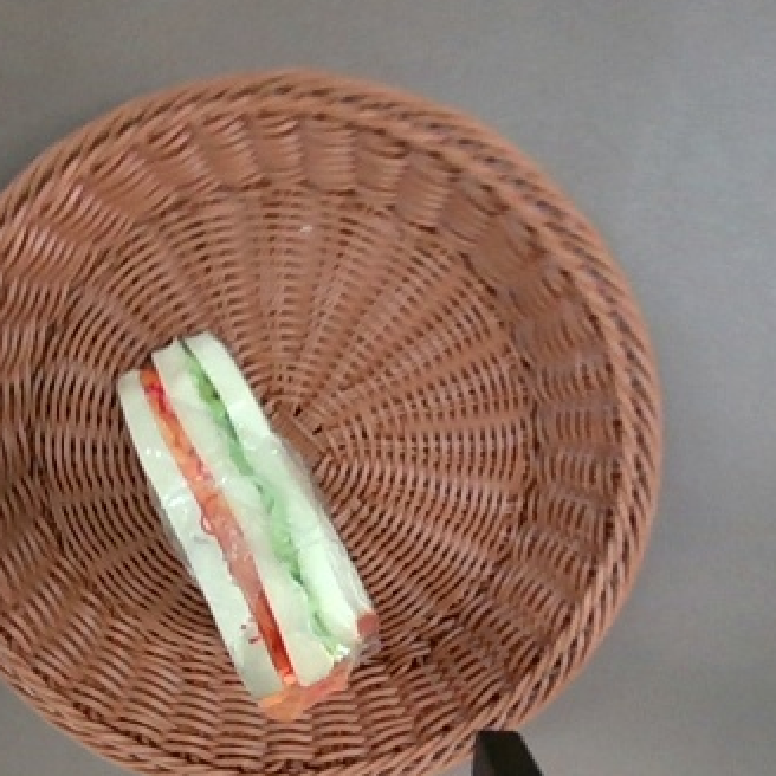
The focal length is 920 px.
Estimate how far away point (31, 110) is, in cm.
37.9
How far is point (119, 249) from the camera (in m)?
0.381
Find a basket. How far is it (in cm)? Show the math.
Position in the image: (462, 294)
Endpoints: (21, 175), (548, 702)
Apparent span = sqrt((548 - 21)^2 + (702 - 175)^2) = 745 px
Physical span: about 29.0 cm
Distance from the camera = focal length * physical span / apparent span = 920 * 29.0 / 745 = 35.8 cm
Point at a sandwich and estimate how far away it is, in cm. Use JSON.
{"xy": [242, 521], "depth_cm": 32.8}
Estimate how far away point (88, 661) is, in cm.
40.4
